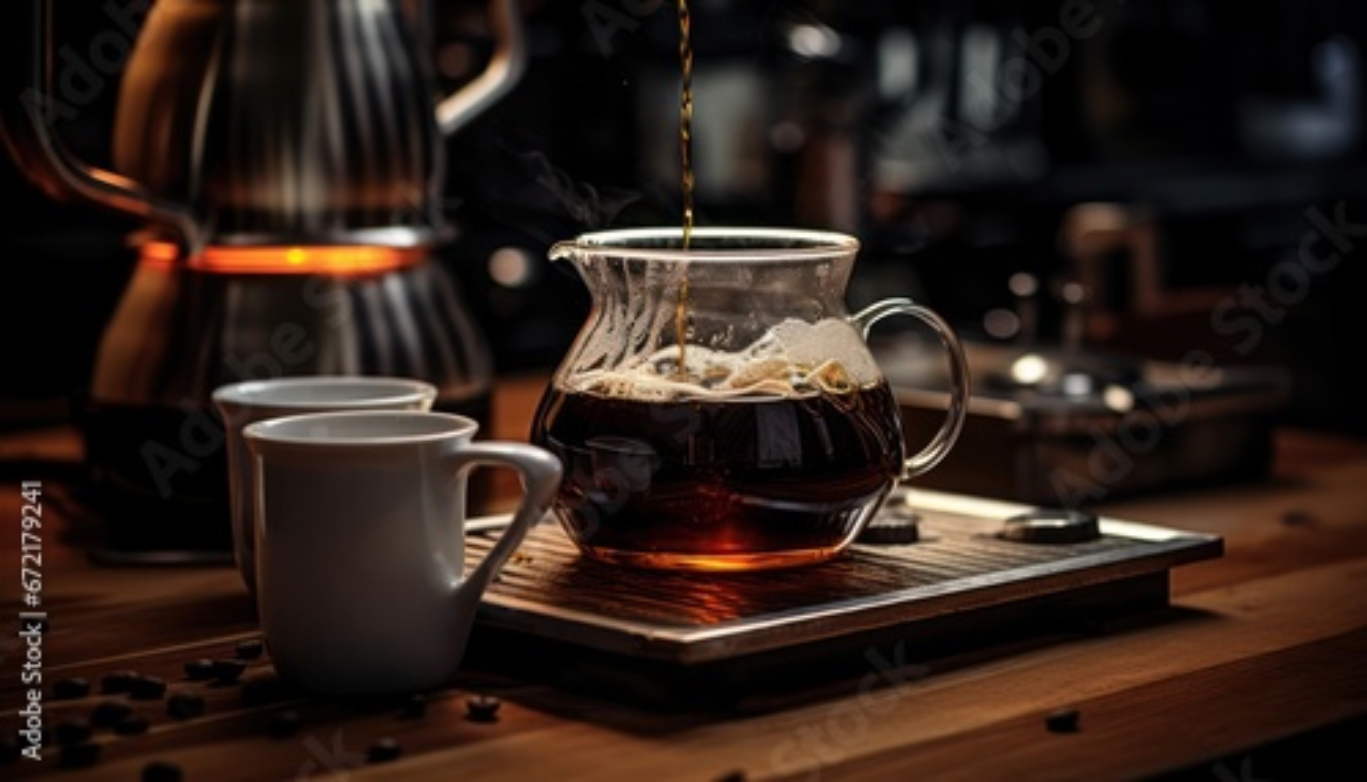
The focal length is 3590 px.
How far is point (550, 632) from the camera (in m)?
1.250
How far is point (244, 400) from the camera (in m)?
1.360
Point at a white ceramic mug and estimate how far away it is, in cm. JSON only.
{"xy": [375, 545], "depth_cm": 123.7}
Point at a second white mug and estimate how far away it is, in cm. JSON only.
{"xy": [296, 403], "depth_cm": 136.2}
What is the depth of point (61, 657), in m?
1.311
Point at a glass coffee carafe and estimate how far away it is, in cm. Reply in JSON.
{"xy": [728, 403], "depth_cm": 129.1}
